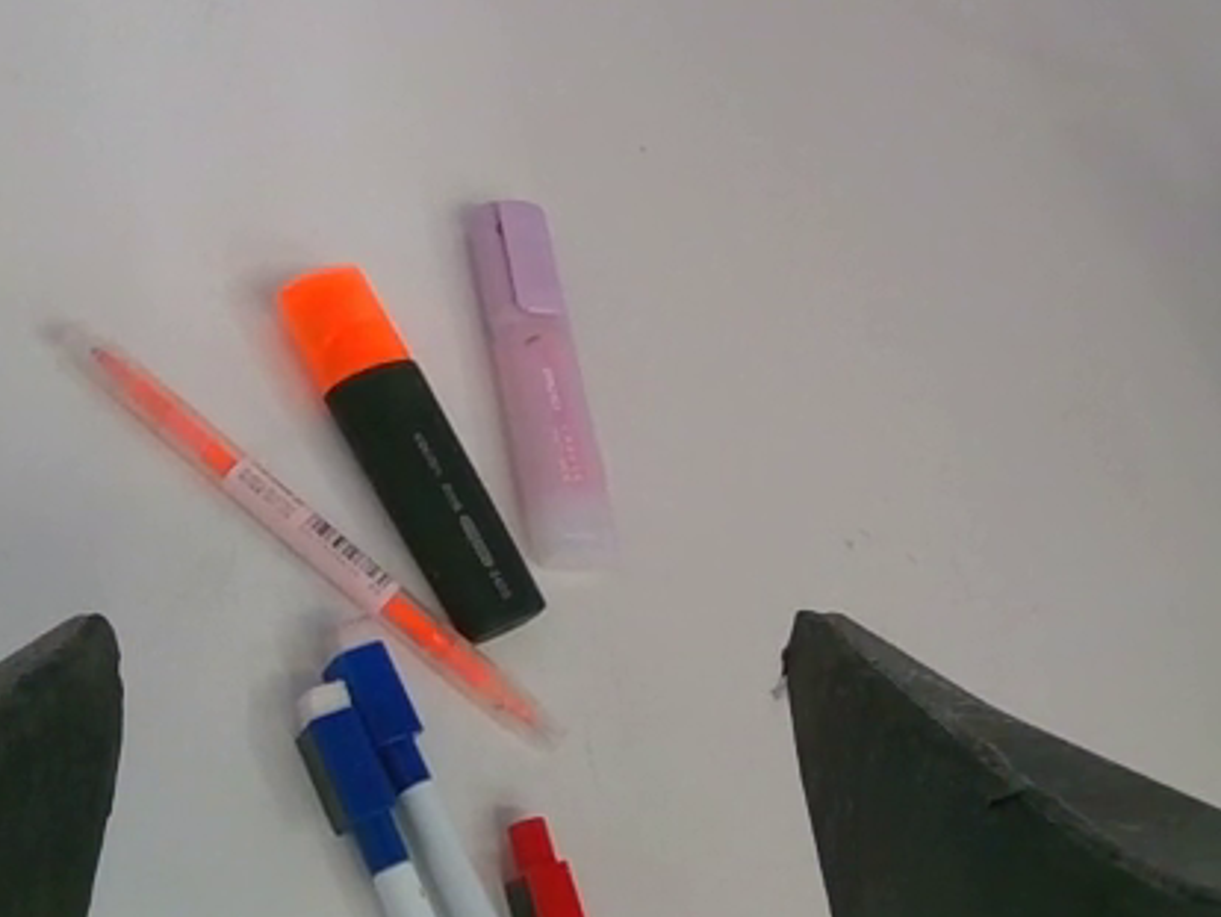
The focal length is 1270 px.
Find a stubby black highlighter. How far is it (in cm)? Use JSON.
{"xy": [358, 361], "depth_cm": 32.2}
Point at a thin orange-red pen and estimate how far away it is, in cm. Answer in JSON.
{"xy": [340, 561], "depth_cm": 30.3}
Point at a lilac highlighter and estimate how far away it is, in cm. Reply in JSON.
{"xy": [555, 464], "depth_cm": 33.9}
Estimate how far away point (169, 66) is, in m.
0.374
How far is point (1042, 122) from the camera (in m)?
0.547
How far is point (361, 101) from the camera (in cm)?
39.6
